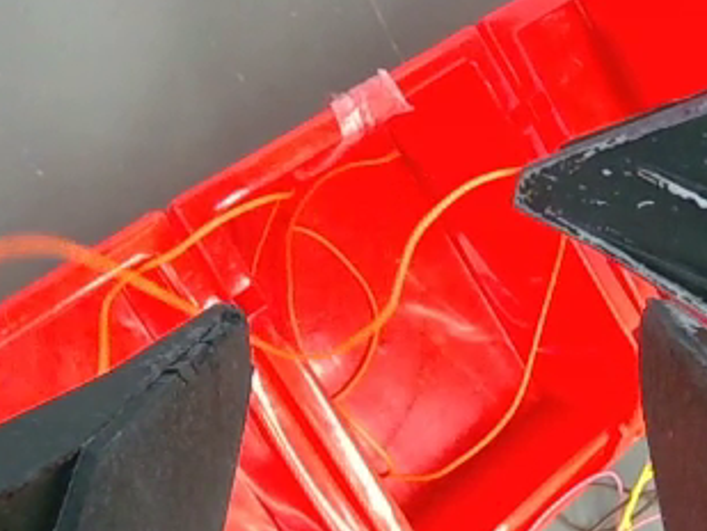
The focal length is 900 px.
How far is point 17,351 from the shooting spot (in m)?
0.306

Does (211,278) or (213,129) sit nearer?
(211,278)

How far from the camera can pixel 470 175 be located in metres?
0.330

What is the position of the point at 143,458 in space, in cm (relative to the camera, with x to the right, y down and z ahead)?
(-2.3, 2.1, 10.1)

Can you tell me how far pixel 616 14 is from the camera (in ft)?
1.275

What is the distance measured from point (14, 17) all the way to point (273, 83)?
0.305 ft

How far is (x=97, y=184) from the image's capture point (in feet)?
1.047

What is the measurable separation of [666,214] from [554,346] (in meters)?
0.149

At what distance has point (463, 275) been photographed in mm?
372

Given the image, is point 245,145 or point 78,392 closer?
point 78,392

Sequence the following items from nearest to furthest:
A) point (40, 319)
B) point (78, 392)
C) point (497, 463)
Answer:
1. point (78, 392)
2. point (40, 319)
3. point (497, 463)

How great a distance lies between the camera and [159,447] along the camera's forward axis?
0.106 meters

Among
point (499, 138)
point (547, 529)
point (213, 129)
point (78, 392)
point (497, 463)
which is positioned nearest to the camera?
point (78, 392)

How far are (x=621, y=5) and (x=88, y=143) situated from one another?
232 mm

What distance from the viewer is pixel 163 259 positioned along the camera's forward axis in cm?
24.8

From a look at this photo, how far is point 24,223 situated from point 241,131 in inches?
3.26

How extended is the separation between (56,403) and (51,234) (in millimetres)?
221

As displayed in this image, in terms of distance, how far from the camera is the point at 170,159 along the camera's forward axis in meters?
0.330

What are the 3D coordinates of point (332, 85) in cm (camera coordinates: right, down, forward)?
(-0.8, -7.2, 35.6)

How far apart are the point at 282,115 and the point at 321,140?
8.4 centimetres

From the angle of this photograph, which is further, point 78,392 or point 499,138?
point 499,138

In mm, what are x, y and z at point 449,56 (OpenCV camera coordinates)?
(31, -68, 287)

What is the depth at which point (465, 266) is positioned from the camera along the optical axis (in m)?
0.372
